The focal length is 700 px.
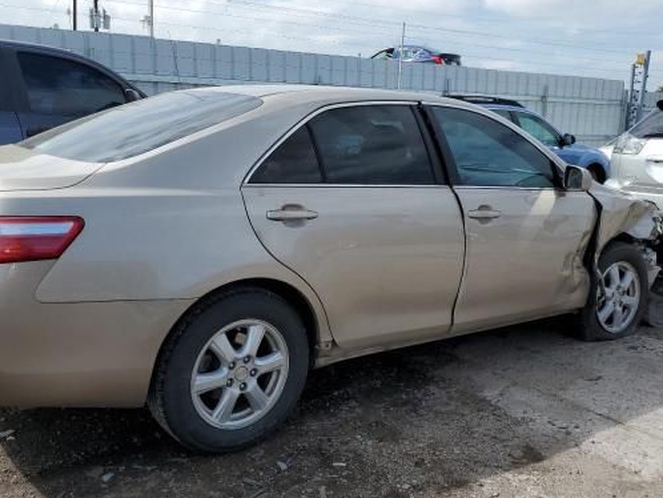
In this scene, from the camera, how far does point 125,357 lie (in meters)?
2.60

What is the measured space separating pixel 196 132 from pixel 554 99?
68.3ft

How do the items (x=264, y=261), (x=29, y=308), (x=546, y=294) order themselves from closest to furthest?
(x=29, y=308)
(x=264, y=261)
(x=546, y=294)

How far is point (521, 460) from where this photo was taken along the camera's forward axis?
10.2 feet

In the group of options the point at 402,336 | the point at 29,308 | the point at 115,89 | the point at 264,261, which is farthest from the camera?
the point at 115,89

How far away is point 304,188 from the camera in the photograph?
306cm

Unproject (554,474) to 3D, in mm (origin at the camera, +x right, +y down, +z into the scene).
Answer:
(935, 948, 2985)

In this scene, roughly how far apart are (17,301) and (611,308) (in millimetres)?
3756

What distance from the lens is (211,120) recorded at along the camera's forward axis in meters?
3.03

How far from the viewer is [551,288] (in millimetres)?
4191

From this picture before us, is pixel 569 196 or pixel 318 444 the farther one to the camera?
pixel 569 196

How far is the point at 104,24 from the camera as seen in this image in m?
33.7

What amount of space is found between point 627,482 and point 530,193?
5.46 feet

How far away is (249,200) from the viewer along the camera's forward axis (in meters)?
2.87

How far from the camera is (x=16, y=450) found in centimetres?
296

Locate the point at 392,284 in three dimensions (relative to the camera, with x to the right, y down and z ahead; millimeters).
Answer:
(286, 168, 3354)

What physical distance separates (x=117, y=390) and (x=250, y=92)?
5.09 feet

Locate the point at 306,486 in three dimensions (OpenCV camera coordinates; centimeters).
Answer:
(-10, 95, 279)

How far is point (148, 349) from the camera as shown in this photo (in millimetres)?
2638

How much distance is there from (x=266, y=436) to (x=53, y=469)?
0.90 meters

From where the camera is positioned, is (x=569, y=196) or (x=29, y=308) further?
(x=569, y=196)

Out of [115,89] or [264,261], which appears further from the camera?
[115,89]

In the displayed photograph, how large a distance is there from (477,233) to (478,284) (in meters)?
0.28
